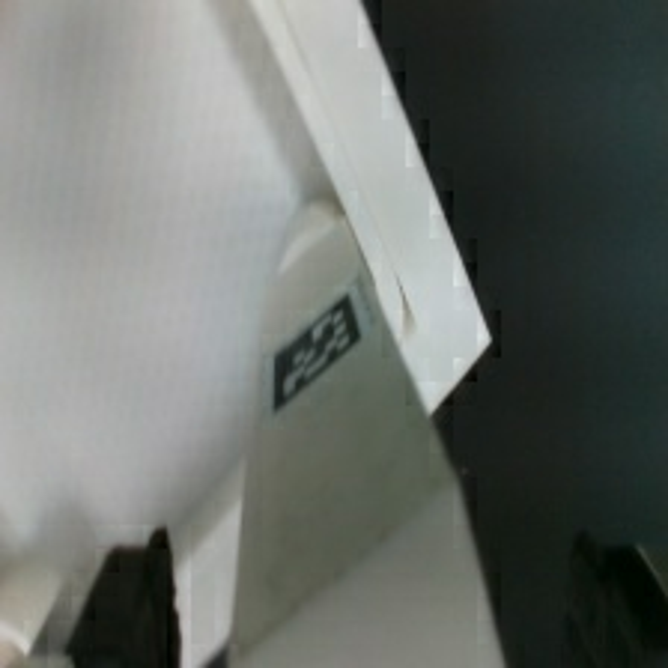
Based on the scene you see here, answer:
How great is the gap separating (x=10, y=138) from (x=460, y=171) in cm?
17.7

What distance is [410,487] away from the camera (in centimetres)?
6.1

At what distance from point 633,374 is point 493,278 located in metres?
0.07

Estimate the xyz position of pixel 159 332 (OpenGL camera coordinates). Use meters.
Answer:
(-0.075, -0.001, -0.198)

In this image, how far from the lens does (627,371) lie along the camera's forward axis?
21.3 cm

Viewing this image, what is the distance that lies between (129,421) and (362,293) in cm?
13.7

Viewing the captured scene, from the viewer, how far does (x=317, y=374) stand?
0.10 metres

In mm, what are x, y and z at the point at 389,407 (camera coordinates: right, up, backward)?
(8, -7, -75)

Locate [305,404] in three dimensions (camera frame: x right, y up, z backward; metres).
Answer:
(-0.006, -0.008, -0.091)

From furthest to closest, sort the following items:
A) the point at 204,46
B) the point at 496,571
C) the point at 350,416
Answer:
the point at 496,571 → the point at 204,46 → the point at 350,416

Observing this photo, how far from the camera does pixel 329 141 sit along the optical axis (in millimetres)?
161

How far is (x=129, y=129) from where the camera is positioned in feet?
0.60

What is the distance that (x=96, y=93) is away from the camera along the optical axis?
0.18 meters

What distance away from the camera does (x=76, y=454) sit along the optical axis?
20.8 centimetres

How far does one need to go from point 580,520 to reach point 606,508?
13mm

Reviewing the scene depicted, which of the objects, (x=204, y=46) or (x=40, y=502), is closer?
(x=204, y=46)

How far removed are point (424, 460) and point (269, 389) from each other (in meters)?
0.05

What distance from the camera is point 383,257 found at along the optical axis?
0.556ft

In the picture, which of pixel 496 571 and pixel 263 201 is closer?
pixel 263 201

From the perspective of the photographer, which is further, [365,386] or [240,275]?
[240,275]

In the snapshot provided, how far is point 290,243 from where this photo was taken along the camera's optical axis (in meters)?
0.17

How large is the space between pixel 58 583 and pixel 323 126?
172mm

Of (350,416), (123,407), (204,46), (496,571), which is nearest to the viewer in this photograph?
(350,416)
